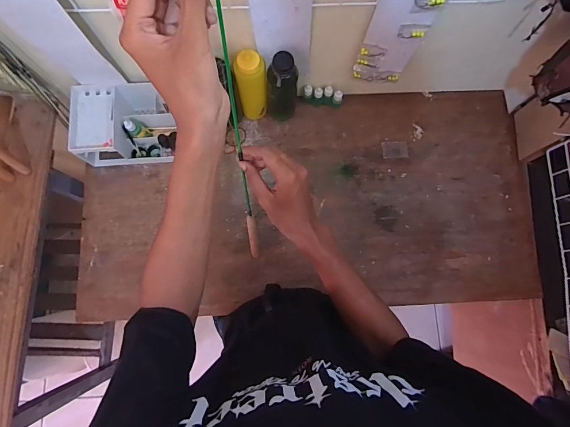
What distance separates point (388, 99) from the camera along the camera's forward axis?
2.738ft

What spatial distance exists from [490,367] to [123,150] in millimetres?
1127

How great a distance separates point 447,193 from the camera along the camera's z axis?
2.625 feet

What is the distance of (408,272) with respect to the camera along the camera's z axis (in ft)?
2.516

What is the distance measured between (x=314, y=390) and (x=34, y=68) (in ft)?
2.564

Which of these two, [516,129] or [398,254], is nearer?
[398,254]

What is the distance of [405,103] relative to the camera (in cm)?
83.7

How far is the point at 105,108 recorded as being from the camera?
2.412 ft

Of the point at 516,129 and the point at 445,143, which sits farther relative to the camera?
the point at 516,129

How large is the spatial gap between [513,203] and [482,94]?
270mm

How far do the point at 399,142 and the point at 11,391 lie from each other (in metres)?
0.918

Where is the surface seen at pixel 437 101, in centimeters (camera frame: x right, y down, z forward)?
(36.9, -27.1, 84.9)

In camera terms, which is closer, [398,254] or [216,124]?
[216,124]

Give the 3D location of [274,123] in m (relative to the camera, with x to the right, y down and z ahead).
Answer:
(-0.025, -0.213, 0.826)

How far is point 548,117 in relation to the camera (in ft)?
2.773

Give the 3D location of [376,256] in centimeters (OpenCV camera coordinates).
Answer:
(20.3, 9.5, 77.7)

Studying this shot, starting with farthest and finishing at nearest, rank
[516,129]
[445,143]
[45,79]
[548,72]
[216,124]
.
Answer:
[516,129], [445,143], [45,79], [548,72], [216,124]

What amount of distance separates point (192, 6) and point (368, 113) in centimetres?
62.8

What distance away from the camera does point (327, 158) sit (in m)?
0.800

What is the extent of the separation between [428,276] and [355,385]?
49.9 centimetres

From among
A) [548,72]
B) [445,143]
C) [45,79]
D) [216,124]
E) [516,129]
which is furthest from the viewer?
[516,129]

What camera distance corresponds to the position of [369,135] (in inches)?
32.62

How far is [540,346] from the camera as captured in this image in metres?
0.832
